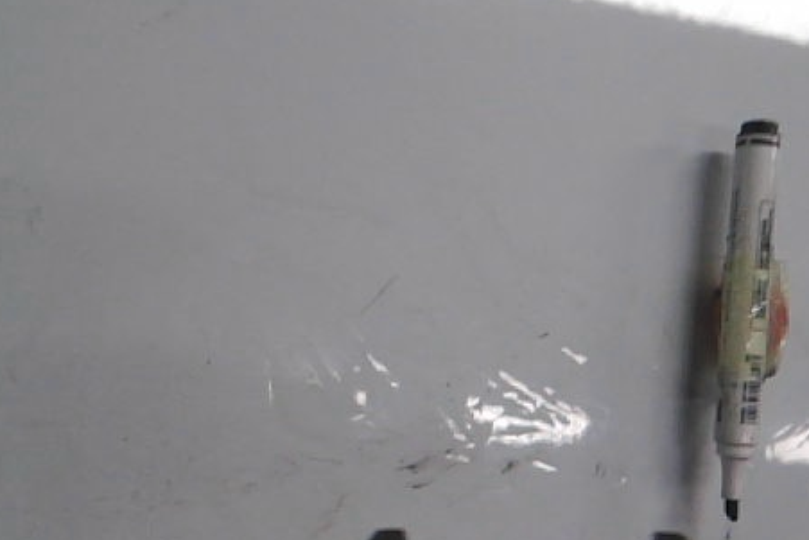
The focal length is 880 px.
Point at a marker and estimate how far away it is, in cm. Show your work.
Pixel: (754, 305)
Edges: (743, 475), (766, 120)
Size in the image = sqrt((766 - 743)^2 + (475 - 120)^2) = 356 px
Physical size ≈ 12.0 cm
Distance from the camera = focal length * physical size / size in the image = 880 * 12.0 / 356 = 29.7 cm
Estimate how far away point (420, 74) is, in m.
0.276
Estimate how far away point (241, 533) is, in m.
0.266
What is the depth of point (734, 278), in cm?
30.0
